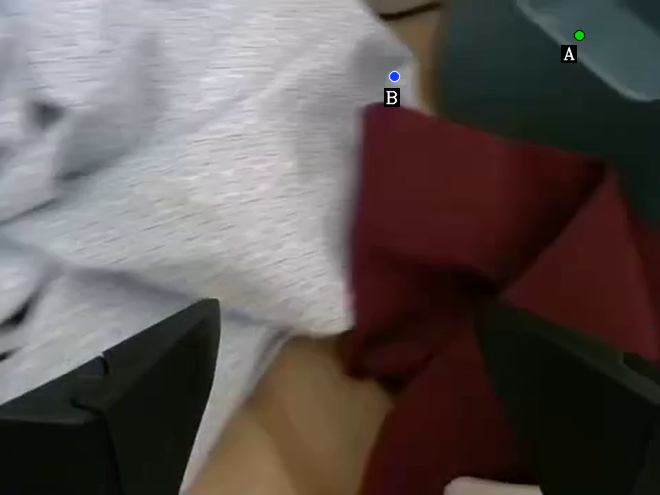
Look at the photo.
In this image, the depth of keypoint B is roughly 178 mm.
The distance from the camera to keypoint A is 143 mm.
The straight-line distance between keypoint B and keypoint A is 64 mm.
